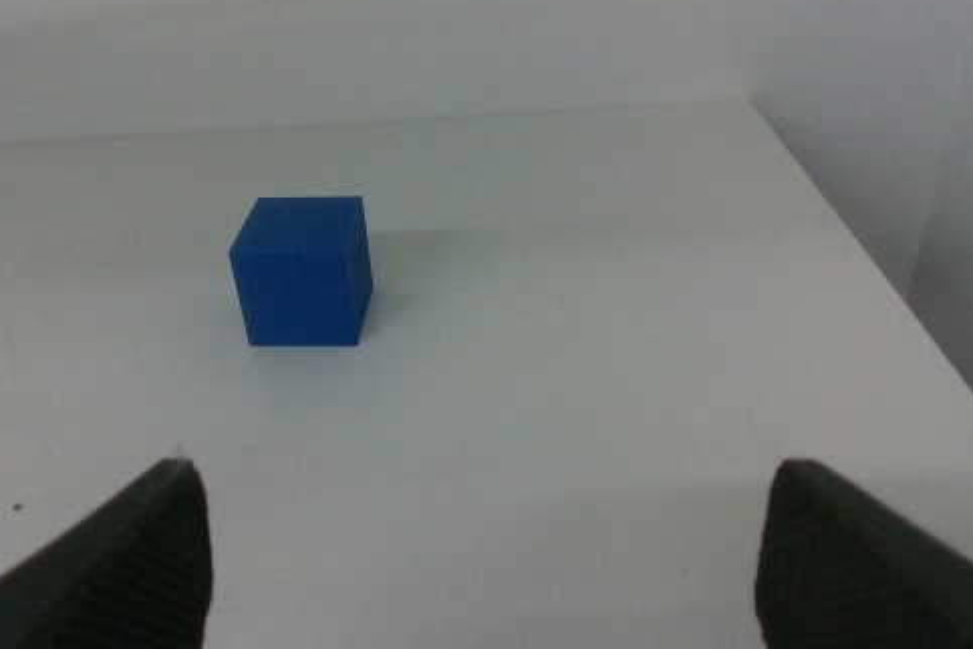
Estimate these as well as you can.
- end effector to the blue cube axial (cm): 26
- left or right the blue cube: left
